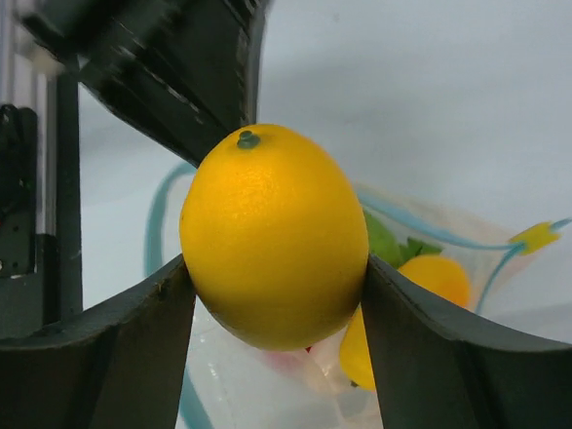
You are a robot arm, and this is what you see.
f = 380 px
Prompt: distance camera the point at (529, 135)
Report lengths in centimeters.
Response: The camera is 42.1 cm from the point at (529, 135).

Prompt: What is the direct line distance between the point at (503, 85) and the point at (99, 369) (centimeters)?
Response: Estimated: 49.7 cm.

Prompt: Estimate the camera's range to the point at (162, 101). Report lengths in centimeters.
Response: Depth: 16.4 cm.

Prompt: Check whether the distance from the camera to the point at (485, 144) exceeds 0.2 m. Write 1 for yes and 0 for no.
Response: 1

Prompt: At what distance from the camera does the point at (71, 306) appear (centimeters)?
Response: It's 40.2 cm away.

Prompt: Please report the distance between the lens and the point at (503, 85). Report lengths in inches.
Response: 17.2 in, roughly.

